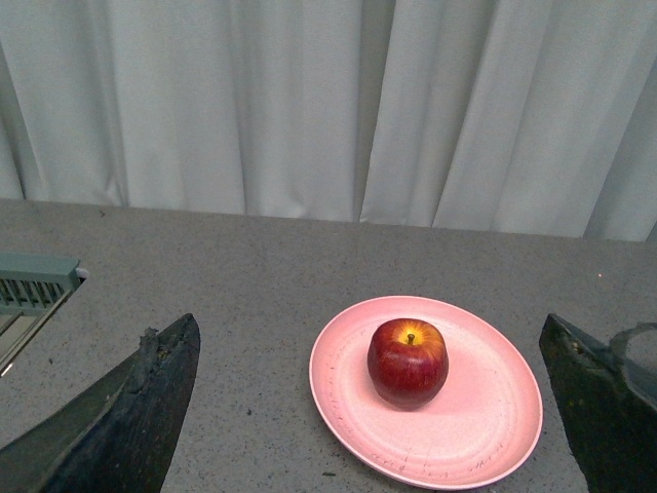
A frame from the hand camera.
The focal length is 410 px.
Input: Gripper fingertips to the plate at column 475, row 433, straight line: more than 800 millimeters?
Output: nope
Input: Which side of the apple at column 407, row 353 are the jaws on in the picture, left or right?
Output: left
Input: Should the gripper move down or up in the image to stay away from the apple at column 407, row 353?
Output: up
